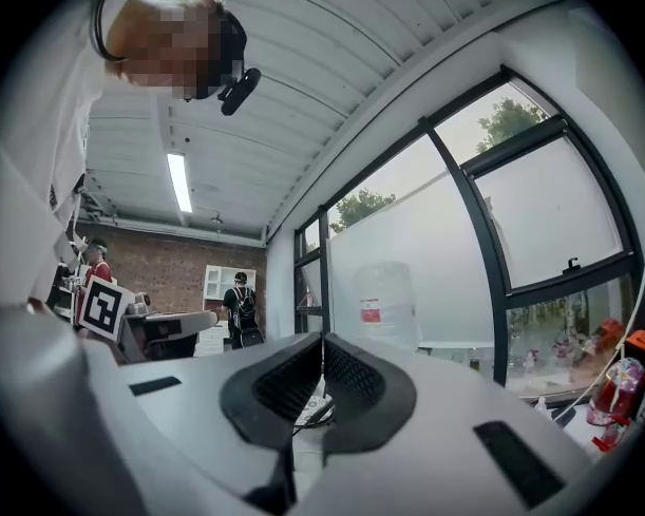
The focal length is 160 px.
- Between the bottle @ x=389, y=304 and the surface at x=263, y=210, which is at greater depth?
= surface at x=263, y=210
- The surface at x=257, y=209 — depth in feet? Just the number.
= 8.8
- The surface at x=364, y=125 from the bottle @ x=389, y=304, distance in feet? Just the number.
= 4.9
- Does the surface at x=251, y=179 appear closer to the camera than the surface at x=364, y=125 in this picture?
= No.
- Give me the depth of the surface at x=291, y=191. Report lengths in feet. Just the number.
= 7.6
- From the camera, how far is the surface at x=368, y=225 in feet? Just the number.
= 5.0
- I'm wondering how far the surface at x=291, y=191 is from the surface at x=263, y=210. Report lengths in feet. Just the number.
= 2.5
- What depth would a depth sensor at the camera report for the surface at x=188, y=229 in feet? Just the number.
= 8.2
